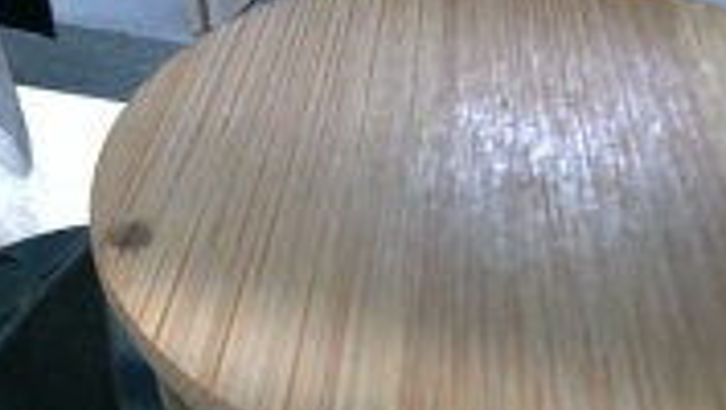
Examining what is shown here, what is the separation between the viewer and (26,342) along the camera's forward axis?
0.077m

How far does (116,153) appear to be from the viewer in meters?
0.071

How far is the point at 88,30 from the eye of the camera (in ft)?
5.840

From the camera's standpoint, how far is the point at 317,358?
5.4 cm

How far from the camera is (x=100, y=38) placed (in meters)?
1.754

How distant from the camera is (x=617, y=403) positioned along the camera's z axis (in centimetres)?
5.1

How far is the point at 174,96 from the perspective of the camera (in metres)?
0.077

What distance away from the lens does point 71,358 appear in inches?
3.37
